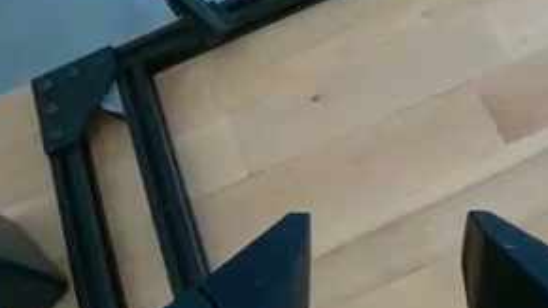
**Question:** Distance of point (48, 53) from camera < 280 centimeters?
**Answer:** yes

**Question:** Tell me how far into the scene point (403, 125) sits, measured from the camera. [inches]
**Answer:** About 14.8 inches from the camera.

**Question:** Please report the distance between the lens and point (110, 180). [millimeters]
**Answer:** I'd say 406 millimeters.

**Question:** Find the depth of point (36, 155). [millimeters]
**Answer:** I'd estimate 431 millimeters.

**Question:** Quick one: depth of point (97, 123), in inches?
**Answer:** 16.6 inches.

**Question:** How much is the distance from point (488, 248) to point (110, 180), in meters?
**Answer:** Around 0.346 meters.

